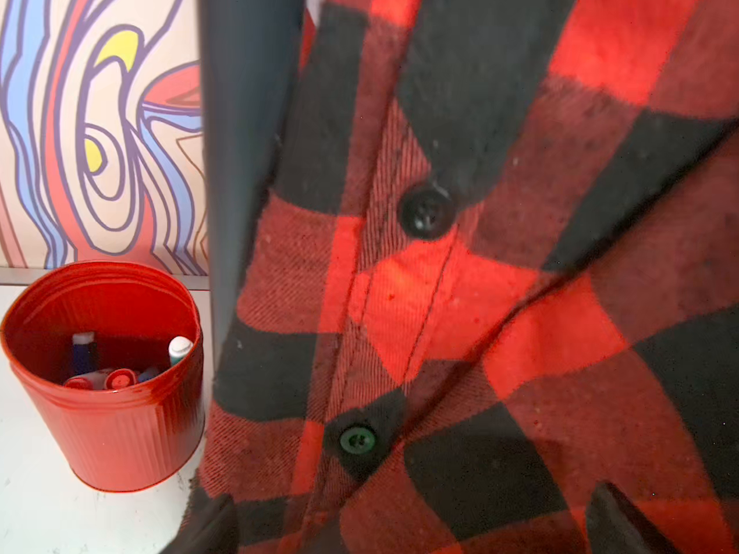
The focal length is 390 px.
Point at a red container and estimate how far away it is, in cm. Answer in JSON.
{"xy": [129, 433], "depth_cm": 26.4}
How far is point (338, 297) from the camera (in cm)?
9.0
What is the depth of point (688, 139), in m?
0.077
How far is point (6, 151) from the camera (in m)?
0.359
